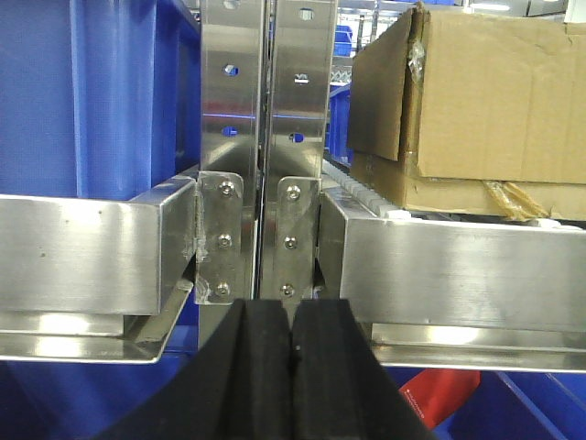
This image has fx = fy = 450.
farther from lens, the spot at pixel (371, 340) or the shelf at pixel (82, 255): spot at pixel (371, 340)
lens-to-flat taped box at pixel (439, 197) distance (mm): 359
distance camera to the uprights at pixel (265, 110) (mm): 376
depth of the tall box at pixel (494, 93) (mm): 420
